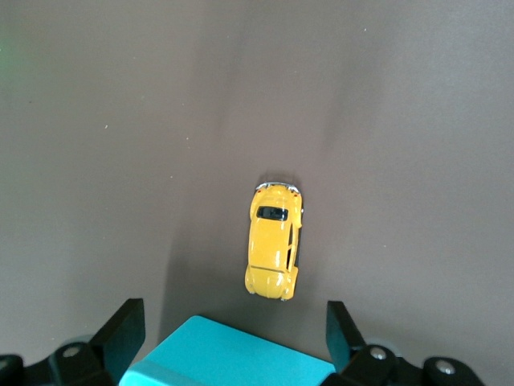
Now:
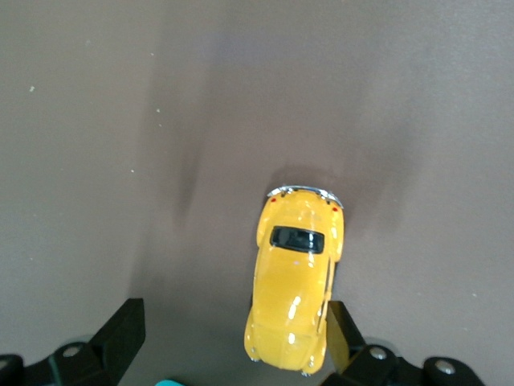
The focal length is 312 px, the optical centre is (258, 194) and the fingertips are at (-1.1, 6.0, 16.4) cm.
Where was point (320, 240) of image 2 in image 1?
[285, 213]
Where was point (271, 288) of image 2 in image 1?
[258, 244]
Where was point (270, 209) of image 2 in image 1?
[257, 197]
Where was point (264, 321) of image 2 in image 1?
[255, 266]
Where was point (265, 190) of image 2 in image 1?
[255, 186]
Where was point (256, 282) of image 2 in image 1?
[250, 242]
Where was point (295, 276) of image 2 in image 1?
[272, 235]
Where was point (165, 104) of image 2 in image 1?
[192, 133]
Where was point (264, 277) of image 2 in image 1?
[254, 238]
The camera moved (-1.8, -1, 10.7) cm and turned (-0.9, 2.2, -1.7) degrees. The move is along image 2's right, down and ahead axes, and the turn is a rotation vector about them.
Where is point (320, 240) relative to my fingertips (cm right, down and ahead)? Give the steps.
In image 1: (285, 213)
Lens distortion: small
With the camera's turn undone = (285, 213) rotated by (0.9, -2.2, 1.7) degrees = (272, 209)
Disparity in x = 272 - 320 = -48 px
Pixels from centre = 272 - 258 = 14 px
Depth = (focal length * move right - pixels from centre * move ahead) / disparity = (312 * (-1.8) - 14 * 10.7) / (-48) = (-561.6 - 149.8) / (-48) = -711.4 / (-48) = 14.8 cm
Right of the camera = (x - centre x) * depth / focal length = (320 - 258) * 14.8 / 312 = 2.9 cm
Down from the camera = (y - centre y) * depth / focal length = (240 - 194) * 14.8 / 312 = 2.2 cm
From the fingertips = (right, down, depth) - fingertips = (2.9, 2.2, 14.8) - (-1.1, 6.0, 16.4) = (4.0, -3.8, -1.6) cm
Between the fingers? no
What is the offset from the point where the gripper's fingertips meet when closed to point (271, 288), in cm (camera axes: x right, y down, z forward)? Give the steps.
In image 1: (258, 244)
Lens distortion: small
With the camera's turn undone = (258, 244) rotated by (0.9, -2.2, 1.7) degrees = (245, 239)
Disparity in y = 239 - 288 = -49 px
Pixels from centre = 239 - 194 = 45 px
Depth = (focal length * move down - pixels from centre * move ahead) / disparity = (312 * (-1) - 45 * 10.7) / (-49) = (-312 - 481.5) / (-49) = -793.5 / (-49) = 16.2 cm
Right of the camera = (x - centre x) * depth / focal length = (271 - 258) * 16.2 / 312 = 0.7 cm
Down from the camera = (y - centre y) * depth / focal length = (288 - 194) * 16.2 / 312 = 4.9 cm
From the fingertips = (right, down, depth) - fingertips = (0.7, 4.9, 16.2) - (-1.1, 6.0, 16.4) = (1.8, -1.1, -0.2) cm
Between the fingers? maybe
